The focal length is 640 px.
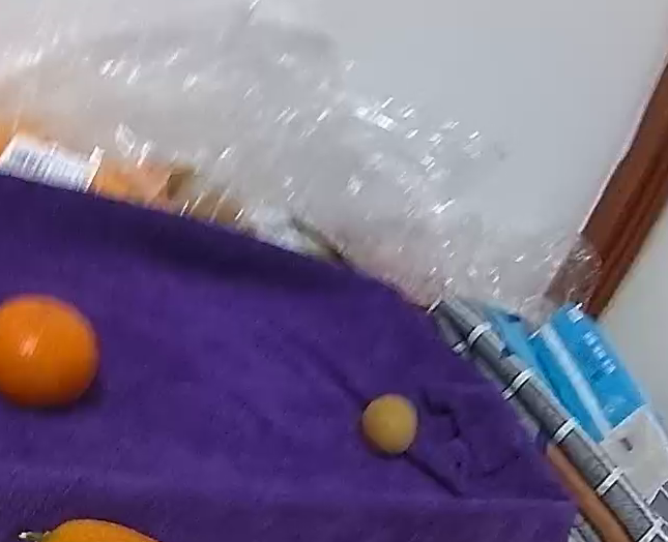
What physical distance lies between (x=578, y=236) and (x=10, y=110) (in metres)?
0.672

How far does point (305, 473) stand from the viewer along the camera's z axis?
0.251 meters

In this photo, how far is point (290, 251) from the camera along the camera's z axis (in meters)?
0.396

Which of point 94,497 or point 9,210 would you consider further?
point 9,210

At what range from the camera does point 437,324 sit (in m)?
0.438

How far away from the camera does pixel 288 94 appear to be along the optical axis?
49.2 centimetres

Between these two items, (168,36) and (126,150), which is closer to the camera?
(126,150)

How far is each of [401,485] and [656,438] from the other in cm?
26.1

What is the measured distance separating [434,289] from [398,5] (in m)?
0.248

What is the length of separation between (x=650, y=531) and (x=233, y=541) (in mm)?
296

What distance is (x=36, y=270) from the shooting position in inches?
10.85

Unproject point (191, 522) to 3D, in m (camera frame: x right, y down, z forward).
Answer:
(-0.036, 0.066, 0.155)

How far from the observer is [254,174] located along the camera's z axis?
458mm

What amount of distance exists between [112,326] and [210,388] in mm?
52

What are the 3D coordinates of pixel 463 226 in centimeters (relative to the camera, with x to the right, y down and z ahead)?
(13.2, -4.9, 63.6)

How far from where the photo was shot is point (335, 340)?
0.388 m

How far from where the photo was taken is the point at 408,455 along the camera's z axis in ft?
1.017

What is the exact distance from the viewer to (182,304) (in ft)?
1.065

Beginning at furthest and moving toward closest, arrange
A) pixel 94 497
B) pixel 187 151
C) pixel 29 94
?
pixel 187 151
pixel 29 94
pixel 94 497

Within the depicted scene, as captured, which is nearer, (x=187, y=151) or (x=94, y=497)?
(x=94, y=497)

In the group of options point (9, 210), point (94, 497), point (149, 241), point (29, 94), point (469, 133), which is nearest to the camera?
point (94, 497)

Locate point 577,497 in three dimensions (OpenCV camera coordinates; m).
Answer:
(0.161, 0.128, 0.367)

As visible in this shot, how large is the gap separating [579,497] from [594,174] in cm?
50.2
